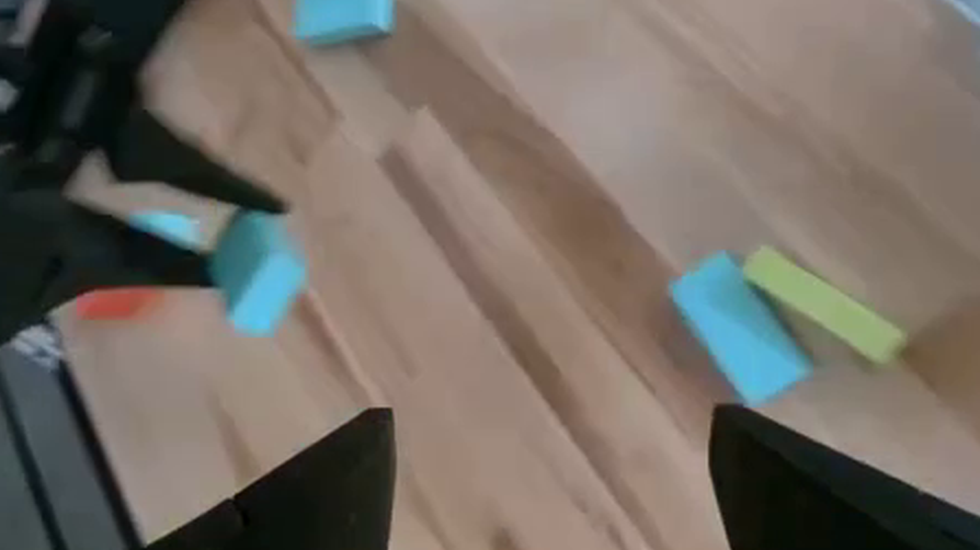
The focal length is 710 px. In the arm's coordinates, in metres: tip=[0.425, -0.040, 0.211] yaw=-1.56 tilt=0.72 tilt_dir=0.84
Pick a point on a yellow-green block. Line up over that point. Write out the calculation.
Yellow-green block: pixel (775, 275)
Going straight down, the gripper lands at: (806, 406)
Gap right in the image ≈ -0.004 m
Gap up in the image ≈ 0.051 m
Image right, in the arm's axes = (cos(yaw), sin(yaw)) = (cos(-1.56), sin(-1.56)) = (0.011, -1.000)
Image up, in the arm's axes = (-sin(yaw), cos(yaw)) = (1.000, 0.011)
Move = gap right · image right + gap up · image up = -0.004 · (0.011, -1.000) + 0.051 · (1.000, 0.011) = (0.051, 0.005) m
Goal = tip + move = (0.425, -0.040) + (0.051, 0.005) = (0.476, -0.035) m
Distance to move = √(0.051² + 0.005²) = 0.051 m
Lined up to begin with (within 0.02 m)? 0.051 ≥ 0.02, so no
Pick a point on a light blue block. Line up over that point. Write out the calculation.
Light blue block: pixel (345, 5)
Going straight down, the gripper lands at: (806, 406)
Gap right in the image ≈ -0.238 m
Gap up in the image ≈ 0.232 m
Image right, in the arm's axes = (cos(yaw), sin(yaw)) = (cos(-1.56), sin(-1.56)) = (0.011, -1.000)
Image up, in the arm's axes = (-sin(yaw), cos(yaw)) = (1.000, 0.011)
Move = gap right · image right + gap up · image up = -0.238 · (0.011, -1.000) + 0.232 · (1.000, 0.011) = (0.229, 0.241) m
Goal = tip + move = (0.425, -0.040) + (0.229, 0.241) = (0.654, 0.201) m
Distance to move = √(0.229² + 0.241²) = 0.332 m
Lined up to begin with (within 0.02 m)? 0.332 ≥ 0.02, so no
